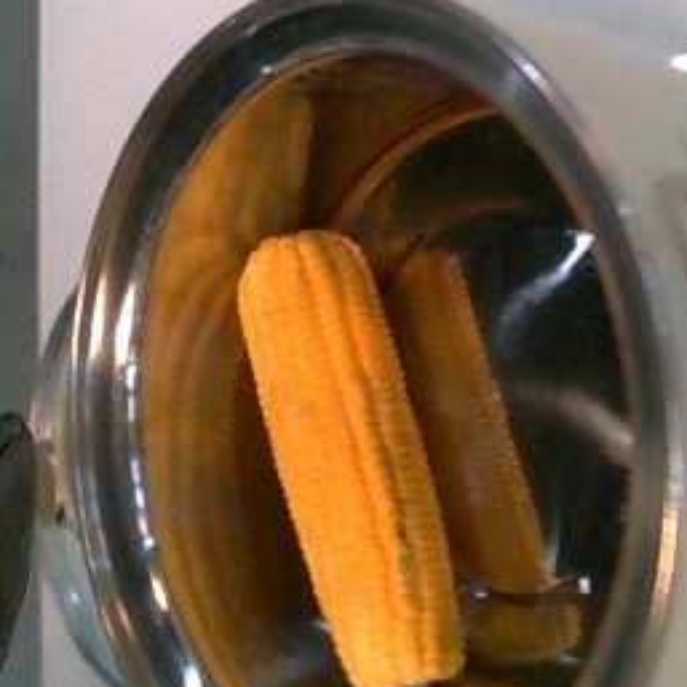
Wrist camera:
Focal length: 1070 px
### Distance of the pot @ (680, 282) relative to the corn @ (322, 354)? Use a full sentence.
Measured point to point, the corn @ (322, 354) and the pot @ (680, 282) are 147 millimetres apart.

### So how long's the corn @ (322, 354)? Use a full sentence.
In the real world, the longest dimension of the corn @ (322, 354) is about 143 millimetres.

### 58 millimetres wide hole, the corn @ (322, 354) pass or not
yes

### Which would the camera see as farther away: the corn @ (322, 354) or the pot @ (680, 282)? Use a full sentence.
Of the corn @ (322, 354) and the pot @ (680, 282), the camera is farther from the corn.

